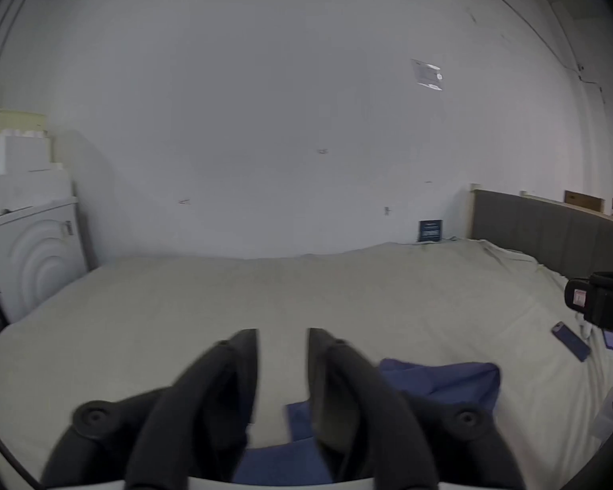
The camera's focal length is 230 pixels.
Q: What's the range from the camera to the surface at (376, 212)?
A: roughly 1115mm
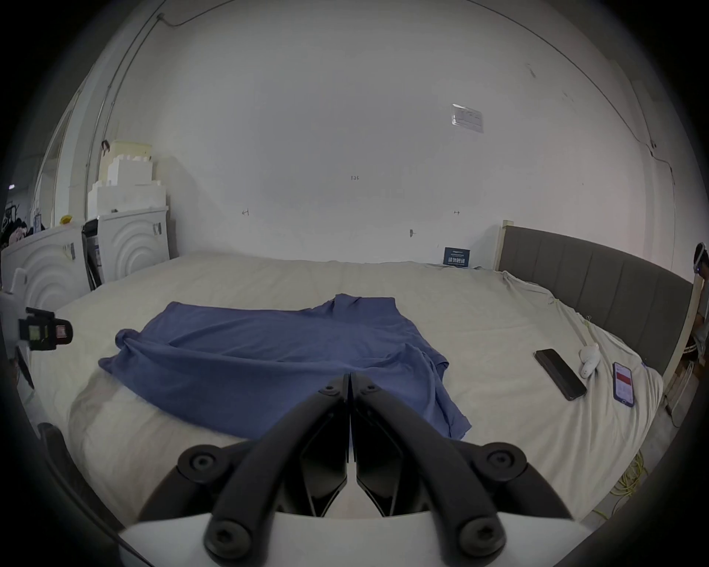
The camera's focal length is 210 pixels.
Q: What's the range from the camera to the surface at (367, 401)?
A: roughly 77mm
